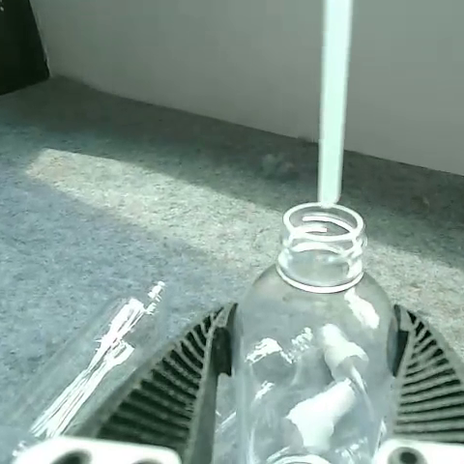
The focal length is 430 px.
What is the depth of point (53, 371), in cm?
24.9
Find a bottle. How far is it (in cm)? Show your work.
Pixel: (315, 321)
Edge pixels: (235, 333), (394, 333)
Size in the image = 394 − 235 = 159 px
True size ≈ 4.2 cm
Depth = focal length × true size / size in the image = 430 × 4.2 / 159 = 11.4 cm
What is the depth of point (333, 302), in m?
0.11
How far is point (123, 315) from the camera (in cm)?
28.6
